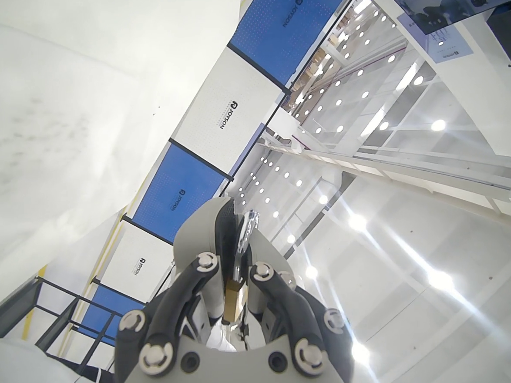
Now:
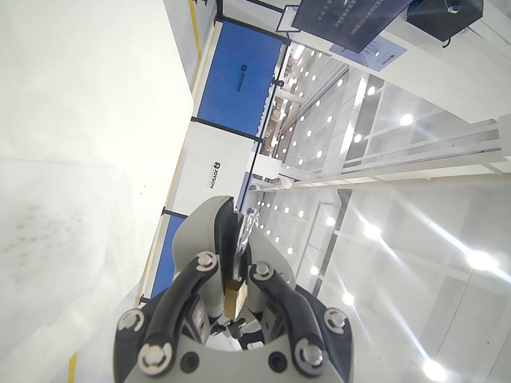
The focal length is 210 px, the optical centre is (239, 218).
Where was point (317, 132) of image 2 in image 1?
[347, 104]
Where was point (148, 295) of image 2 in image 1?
[130, 215]
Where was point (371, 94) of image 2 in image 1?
[417, 84]
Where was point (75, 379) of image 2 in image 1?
[46, 272]
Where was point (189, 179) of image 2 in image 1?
[200, 111]
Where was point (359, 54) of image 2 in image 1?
[425, 36]
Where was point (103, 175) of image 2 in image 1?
[121, 81]
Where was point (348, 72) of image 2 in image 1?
[404, 51]
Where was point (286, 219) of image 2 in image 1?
[282, 183]
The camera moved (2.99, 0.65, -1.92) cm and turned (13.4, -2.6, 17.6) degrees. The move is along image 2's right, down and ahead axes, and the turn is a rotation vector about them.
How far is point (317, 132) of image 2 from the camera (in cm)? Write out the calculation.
In image 1: (347, 104)
Lens distortion: small
Without the rotation = (347, 104) rotated by (-13.4, 2.6, -17.6) degrees = (318, 134)
Shift in y = 134 - 132 = 2 px, too small to triangulate
Estimated depth ~ 787.9 cm
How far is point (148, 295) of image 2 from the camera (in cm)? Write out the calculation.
In image 1: (130, 215)
Lens distortion: small
Without the rotation = (130, 215) rotated by (-13.4, 2.6, -17.6) degrees = (149, 296)
Shift in x = 149 - 148 = 1 px, too small to triangulate
Estimated depth ~ 357.7 cm
